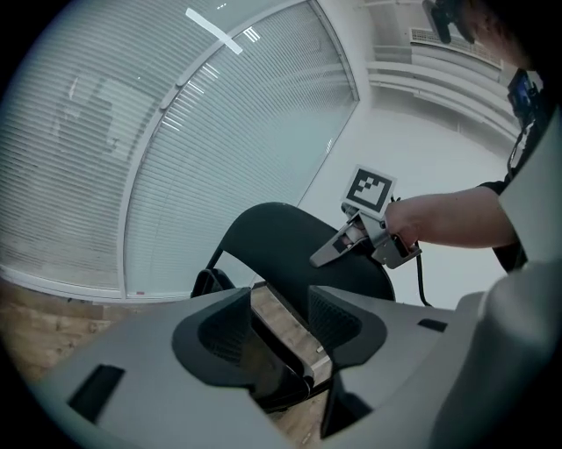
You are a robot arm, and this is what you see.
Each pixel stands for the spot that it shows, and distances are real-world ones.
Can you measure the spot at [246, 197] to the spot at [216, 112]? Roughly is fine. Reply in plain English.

The real-world distance between the spot at [246, 197] and the spot at [216, 112] is approximately 490mm.

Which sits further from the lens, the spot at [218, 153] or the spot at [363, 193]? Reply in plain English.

Of the spot at [363, 193] and the spot at [218, 153], the one sitting further away is the spot at [218, 153].

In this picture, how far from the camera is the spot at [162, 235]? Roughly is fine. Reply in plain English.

The spot at [162, 235] has a depth from the camera of 551mm.

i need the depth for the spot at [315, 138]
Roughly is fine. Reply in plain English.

By my estimate, the spot at [315, 138] is 923mm from the camera.

